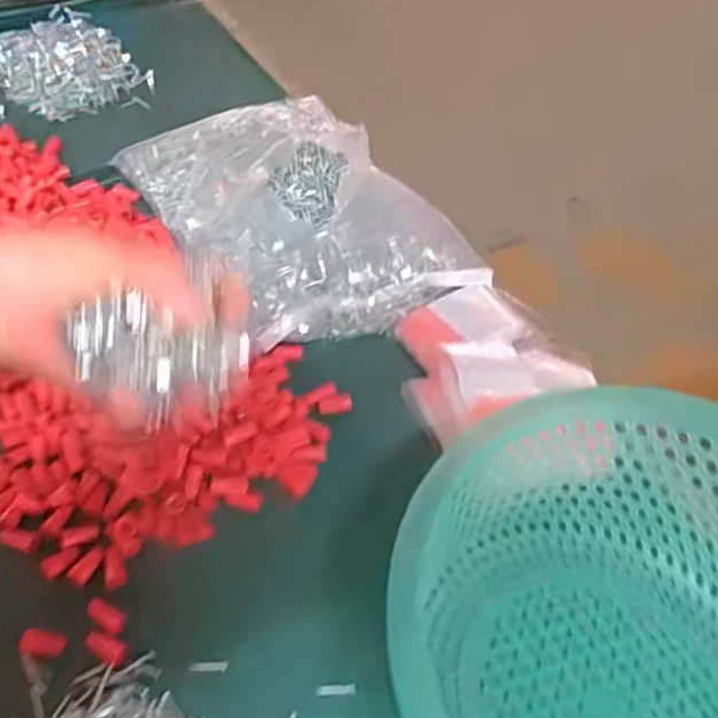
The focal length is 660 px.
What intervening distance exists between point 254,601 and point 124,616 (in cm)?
7.4

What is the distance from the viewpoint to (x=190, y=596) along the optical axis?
0.353 m

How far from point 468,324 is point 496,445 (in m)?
0.199

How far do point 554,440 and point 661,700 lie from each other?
15.3 cm

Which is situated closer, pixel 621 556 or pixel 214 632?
pixel 214 632

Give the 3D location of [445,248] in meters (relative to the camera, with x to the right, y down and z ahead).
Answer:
(0.061, -0.081, 0.545)

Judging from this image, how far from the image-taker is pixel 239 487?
1.298 ft

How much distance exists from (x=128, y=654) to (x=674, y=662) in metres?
0.305

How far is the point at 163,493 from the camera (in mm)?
382

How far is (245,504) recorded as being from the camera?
0.394m

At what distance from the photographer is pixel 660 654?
0.395 meters

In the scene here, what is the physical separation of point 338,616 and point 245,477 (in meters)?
0.101

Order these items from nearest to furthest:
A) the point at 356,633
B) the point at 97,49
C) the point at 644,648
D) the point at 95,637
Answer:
1. the point at 95,637
2. the point at 356,633
3. the point at 644,648
4. the point at 97,49

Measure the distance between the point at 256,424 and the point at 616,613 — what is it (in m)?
0.239

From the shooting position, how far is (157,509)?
379 mm

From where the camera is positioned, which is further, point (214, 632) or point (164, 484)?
point (164, 484)

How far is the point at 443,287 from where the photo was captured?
1.780ft

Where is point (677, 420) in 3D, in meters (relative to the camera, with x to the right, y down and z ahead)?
(0.163, 0.036, 0.384)

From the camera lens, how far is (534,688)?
14.28 inches

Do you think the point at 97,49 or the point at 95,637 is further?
the point at 97,49

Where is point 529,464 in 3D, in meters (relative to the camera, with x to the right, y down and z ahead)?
(0.091, 0.061, 0.383)

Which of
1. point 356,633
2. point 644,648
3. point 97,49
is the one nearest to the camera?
point 356,633

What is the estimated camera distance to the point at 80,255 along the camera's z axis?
27.1 cm
